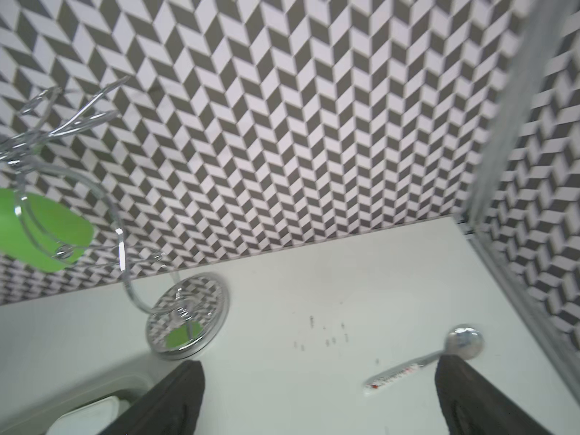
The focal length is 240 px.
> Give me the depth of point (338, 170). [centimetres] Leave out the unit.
44.1
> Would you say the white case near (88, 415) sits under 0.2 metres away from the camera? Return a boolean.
false
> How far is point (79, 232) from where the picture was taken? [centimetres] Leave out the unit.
37.0
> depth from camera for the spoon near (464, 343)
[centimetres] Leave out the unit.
33.8
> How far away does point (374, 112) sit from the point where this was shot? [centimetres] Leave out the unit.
38.4
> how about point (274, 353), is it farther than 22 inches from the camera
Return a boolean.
false
